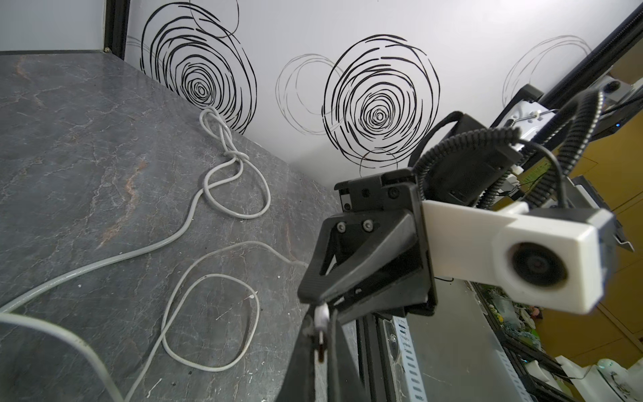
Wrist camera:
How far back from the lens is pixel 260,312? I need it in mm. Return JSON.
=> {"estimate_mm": 312}
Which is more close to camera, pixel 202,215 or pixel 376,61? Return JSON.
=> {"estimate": "pixel 202,215"}
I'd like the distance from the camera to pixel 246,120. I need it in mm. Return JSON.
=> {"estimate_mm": 664}
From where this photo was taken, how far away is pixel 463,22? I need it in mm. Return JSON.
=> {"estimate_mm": 516}
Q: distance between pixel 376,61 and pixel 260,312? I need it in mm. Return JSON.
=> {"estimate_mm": 589}
